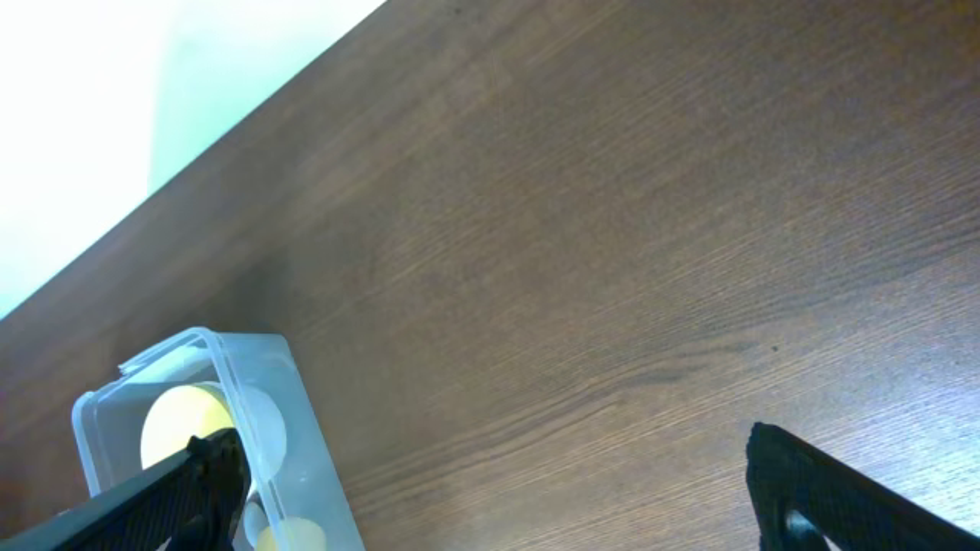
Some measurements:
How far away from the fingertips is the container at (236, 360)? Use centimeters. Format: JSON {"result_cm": 38.3}
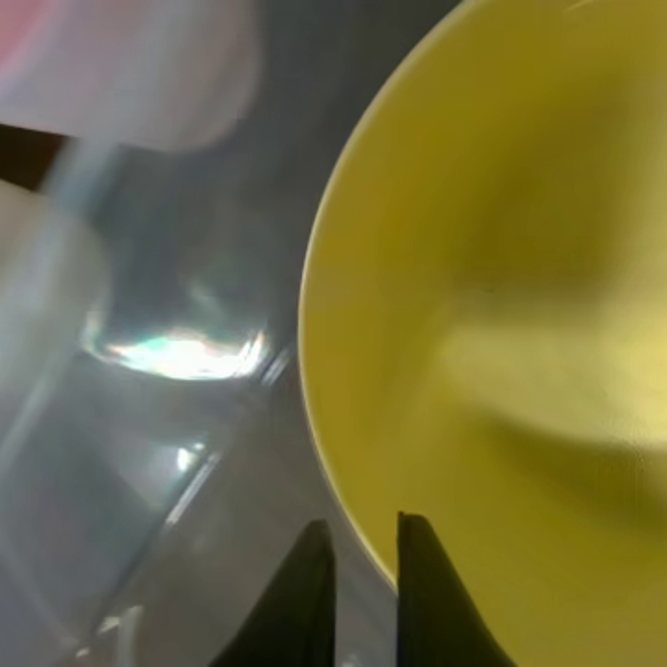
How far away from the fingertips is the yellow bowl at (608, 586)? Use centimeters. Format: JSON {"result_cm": 5.9}
